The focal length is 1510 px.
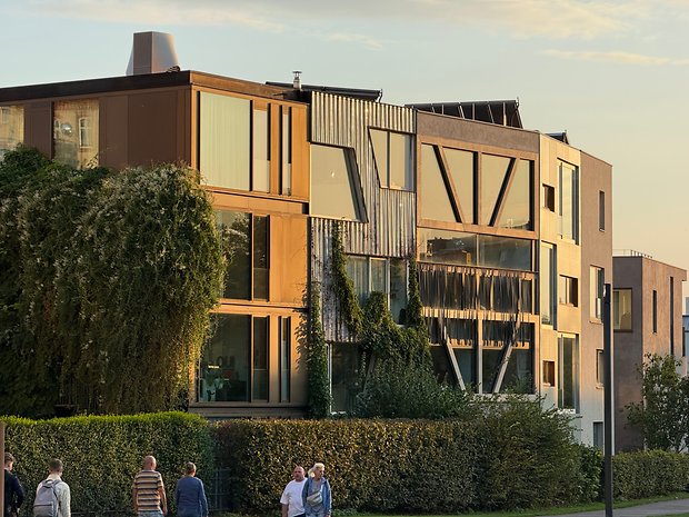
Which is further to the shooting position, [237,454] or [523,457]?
[523,457]

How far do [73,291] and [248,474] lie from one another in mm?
6593

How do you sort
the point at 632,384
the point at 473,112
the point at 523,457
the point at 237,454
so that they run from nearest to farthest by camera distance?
the point at 237,454
the point at 523,457
the point at 473,112
the point at 632,384

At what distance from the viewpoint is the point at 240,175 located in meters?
39.0

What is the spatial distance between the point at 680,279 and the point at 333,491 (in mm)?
40071

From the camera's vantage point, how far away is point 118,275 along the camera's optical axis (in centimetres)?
3538

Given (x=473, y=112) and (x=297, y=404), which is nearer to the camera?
(x=297, y=404)

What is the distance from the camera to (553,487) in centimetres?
4006

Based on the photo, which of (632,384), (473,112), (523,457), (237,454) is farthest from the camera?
(632,384)

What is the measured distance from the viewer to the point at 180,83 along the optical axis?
125 feet

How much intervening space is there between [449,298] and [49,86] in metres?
13.3

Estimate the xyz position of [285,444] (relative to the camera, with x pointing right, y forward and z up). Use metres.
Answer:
(-1.33, 33.69, -4.14)

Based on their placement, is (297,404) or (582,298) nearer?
(297,404)

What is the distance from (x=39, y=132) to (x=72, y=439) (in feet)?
40.3

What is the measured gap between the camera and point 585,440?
2080 inches

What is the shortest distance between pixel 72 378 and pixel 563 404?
2010cm

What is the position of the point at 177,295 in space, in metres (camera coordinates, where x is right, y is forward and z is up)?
(-3.93, 35.44, -0.86)

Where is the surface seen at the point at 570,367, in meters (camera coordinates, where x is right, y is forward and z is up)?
(7.79, 52.00, -3.75)

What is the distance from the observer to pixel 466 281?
4559cm

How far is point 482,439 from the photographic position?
128 ft

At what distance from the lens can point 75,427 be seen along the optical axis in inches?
1187

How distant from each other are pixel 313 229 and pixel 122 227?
7.04m

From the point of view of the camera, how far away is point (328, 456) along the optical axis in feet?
114
